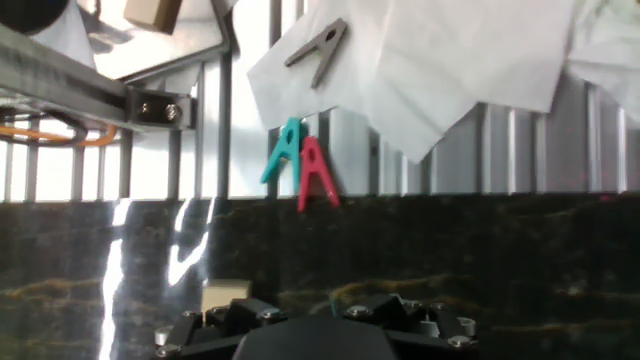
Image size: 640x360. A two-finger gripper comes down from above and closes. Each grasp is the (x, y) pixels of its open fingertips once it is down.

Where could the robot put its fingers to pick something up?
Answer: [[289, 112], [309, 217]]

